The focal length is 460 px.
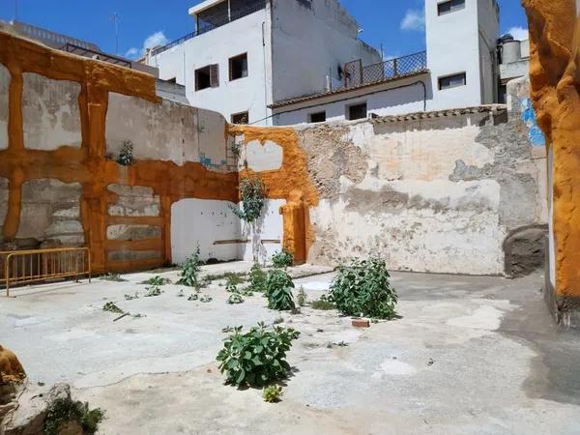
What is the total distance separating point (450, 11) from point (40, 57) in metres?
18.8

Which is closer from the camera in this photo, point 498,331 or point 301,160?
point 498,331

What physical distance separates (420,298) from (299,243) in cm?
597

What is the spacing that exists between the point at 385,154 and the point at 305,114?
36.5 feet

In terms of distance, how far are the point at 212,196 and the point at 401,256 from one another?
622 centimetres

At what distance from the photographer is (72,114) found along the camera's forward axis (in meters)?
11.4

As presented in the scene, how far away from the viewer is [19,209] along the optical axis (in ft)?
33.6

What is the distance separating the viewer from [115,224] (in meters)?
12.1

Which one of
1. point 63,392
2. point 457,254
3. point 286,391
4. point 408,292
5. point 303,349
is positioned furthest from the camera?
point 457,254

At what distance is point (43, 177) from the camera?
10.7 meters

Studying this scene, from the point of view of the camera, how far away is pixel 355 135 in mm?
13344

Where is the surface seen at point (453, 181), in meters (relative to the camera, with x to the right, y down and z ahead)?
(4.16, -0.92, 11.80)

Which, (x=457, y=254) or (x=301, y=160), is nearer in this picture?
(x=457, y=254)

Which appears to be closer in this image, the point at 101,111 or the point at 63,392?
the point at 63,392

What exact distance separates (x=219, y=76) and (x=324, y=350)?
23.7 metres

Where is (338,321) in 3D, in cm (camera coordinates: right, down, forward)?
(70, 149, 667)

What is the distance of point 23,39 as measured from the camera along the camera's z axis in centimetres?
1047

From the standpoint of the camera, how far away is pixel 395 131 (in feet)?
41.7

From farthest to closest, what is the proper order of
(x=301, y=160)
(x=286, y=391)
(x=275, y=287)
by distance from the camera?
(x=301, y=160)
(x=275, y=287)
(x=286, y=391)

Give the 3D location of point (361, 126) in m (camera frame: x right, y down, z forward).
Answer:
(2.02, -2.60, 13.22)

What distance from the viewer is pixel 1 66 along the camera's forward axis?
1018 cm

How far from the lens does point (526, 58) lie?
23344mm

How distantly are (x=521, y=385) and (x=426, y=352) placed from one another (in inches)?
45.3
